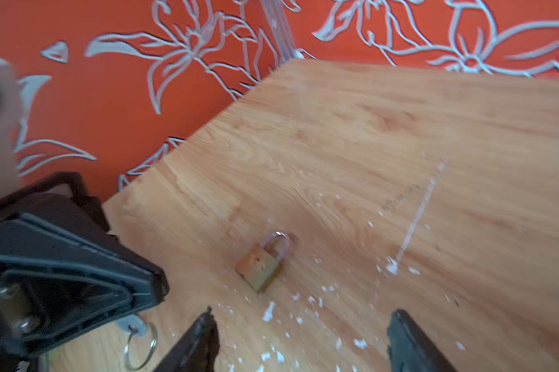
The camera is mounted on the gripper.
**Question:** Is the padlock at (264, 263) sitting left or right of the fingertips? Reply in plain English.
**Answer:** Measured against the claw, the padlock at (264, 263) lies left.

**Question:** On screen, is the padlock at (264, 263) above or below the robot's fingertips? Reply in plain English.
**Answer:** The padlock at (264, 263) appears above the robot's fingertips in the picture.

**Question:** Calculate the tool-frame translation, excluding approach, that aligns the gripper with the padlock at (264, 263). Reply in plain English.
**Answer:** To line the gripper up with the padlock at (264, 263) in its own frame, it should move 4.3cm left and 16.0cm down.

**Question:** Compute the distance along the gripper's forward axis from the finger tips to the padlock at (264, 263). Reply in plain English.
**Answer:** The approach-axis offset between the TCP and the padlock at (264, 263) is 18.6cm.

